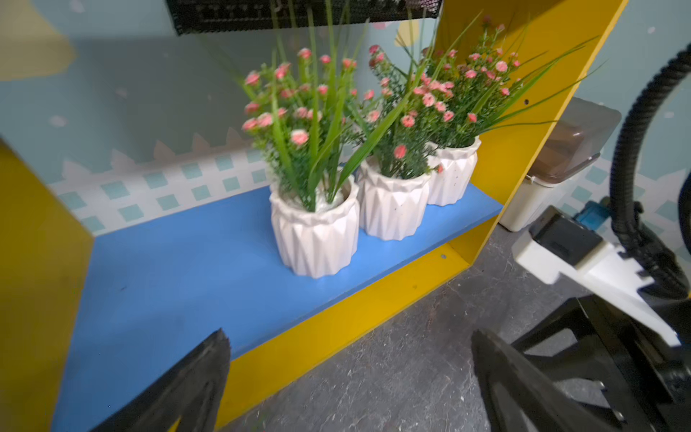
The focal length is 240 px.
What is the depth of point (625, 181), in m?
0.14
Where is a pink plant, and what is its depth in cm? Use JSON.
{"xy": [298, 135], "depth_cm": 15.9}
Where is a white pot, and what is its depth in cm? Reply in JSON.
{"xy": [315, 237], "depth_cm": 21.7}
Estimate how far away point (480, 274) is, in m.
0.43
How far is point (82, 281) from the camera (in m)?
0.23
